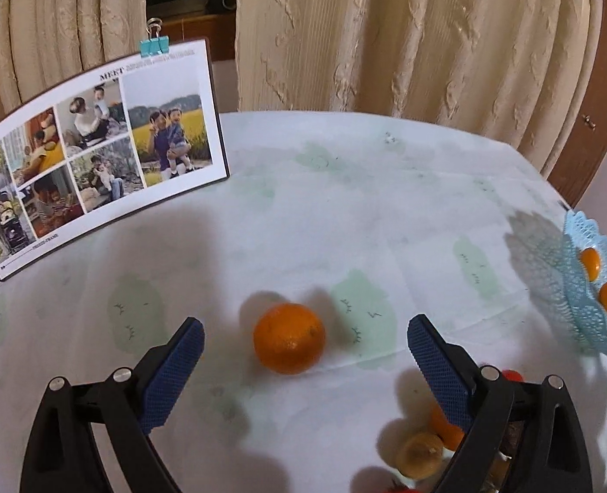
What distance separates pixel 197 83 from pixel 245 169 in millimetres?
102

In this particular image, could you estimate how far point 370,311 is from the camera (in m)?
0.169

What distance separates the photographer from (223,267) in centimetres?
18.3

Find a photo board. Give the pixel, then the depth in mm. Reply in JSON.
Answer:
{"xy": [91, 158], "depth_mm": 165}

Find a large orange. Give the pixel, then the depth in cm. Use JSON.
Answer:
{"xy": [289, 338], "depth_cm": 12.4}

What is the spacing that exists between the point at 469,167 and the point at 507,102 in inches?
21.04

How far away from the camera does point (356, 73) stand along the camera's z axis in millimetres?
524

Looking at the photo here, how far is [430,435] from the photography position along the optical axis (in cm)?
10.2

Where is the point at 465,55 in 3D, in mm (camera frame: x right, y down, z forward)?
(361, -426, 394)

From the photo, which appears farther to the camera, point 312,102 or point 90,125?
point 312,102

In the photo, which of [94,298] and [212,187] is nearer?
[94,298]

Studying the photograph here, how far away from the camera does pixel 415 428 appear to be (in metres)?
0.118

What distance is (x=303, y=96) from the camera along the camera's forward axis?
49.2 cm

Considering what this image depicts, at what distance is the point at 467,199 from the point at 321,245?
0.197 m

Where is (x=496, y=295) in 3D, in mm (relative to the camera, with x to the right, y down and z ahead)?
(165, 42, 181)

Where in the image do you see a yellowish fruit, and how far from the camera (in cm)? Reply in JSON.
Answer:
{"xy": [419, 453], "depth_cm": 9.4}

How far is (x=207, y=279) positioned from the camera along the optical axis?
0.175m

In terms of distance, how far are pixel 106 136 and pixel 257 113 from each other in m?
0.185

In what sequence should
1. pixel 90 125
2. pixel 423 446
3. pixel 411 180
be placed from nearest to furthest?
pixel 423 446 → pixel 90 125 → pixel 411 180

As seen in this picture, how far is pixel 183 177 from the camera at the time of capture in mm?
223
